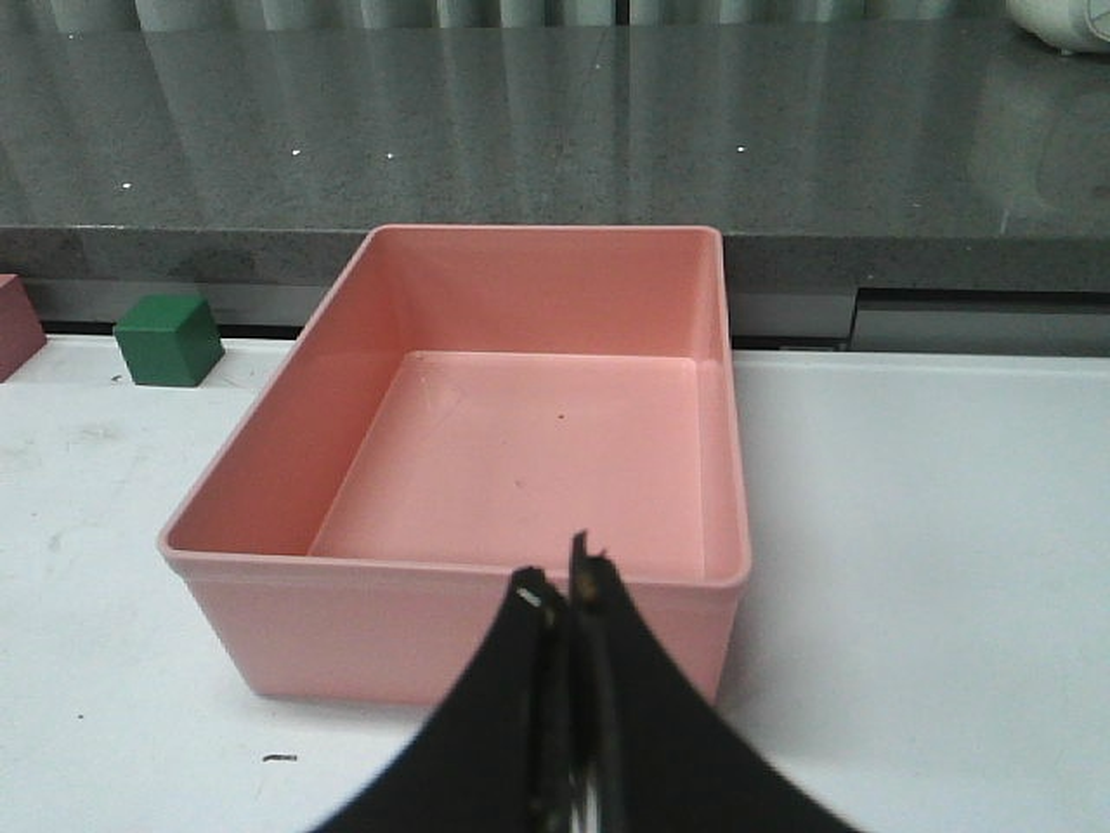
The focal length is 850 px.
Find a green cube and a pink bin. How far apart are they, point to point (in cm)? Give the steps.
Green cube: at (167, 337), depth ≈ 61.0 cm
Pink bin: at (495, 391), depth ≈ 60.6 cm
Gap across the image ≈ 23.6 cm
Depth gap = 61.0 - 60.6 = 0.4 cm
Straight-line distance = √(gap across the image² + depth gap²) = √(23.6² + 0.4²) = 23.6 cm
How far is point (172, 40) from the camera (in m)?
1.06
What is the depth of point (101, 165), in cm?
74.2
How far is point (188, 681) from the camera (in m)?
0.43
